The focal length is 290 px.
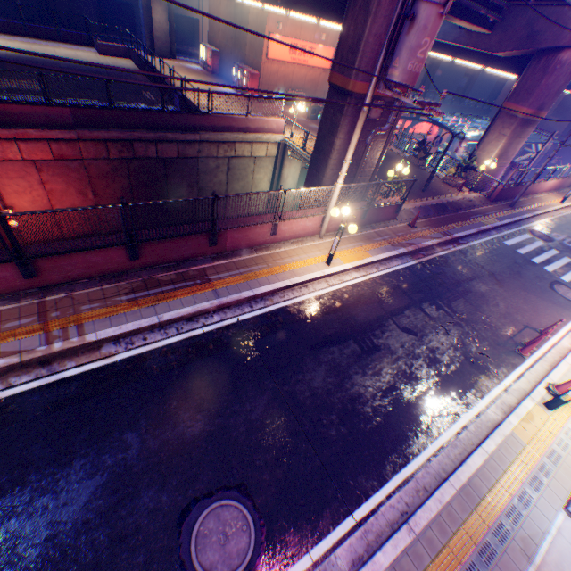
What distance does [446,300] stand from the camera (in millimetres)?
10805

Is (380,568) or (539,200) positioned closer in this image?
(380,568)

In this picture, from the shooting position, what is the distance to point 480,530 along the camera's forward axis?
546cm

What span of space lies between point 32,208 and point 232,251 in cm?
1292

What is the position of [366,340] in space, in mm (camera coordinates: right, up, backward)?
(2426, -1649, -8578)

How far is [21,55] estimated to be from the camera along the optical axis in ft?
68.8

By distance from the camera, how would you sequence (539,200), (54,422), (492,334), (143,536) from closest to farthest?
(143,536), (54,422), (492,334), (539,200)

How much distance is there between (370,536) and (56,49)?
37.6m

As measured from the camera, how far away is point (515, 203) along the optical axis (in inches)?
790

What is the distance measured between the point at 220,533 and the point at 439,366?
693 centimetres

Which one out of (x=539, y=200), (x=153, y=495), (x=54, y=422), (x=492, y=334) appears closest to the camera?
(x=153, y=495)

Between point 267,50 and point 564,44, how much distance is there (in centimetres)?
1898

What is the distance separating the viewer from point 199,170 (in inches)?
723

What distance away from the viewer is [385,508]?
5.59 meters

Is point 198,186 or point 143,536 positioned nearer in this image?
point 143,536

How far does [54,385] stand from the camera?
596 centimetres

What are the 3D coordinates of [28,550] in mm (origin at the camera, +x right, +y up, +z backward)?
(-3843, -3977, -4277)

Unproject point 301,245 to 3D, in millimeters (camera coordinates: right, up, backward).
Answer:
(605, 1539, -11070)

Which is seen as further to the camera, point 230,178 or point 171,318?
point 230,178

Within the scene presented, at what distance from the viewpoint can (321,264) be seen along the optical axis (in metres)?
10.5

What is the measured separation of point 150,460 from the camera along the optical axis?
5.38 m

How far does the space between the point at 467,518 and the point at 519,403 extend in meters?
3.87

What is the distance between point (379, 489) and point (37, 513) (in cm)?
604
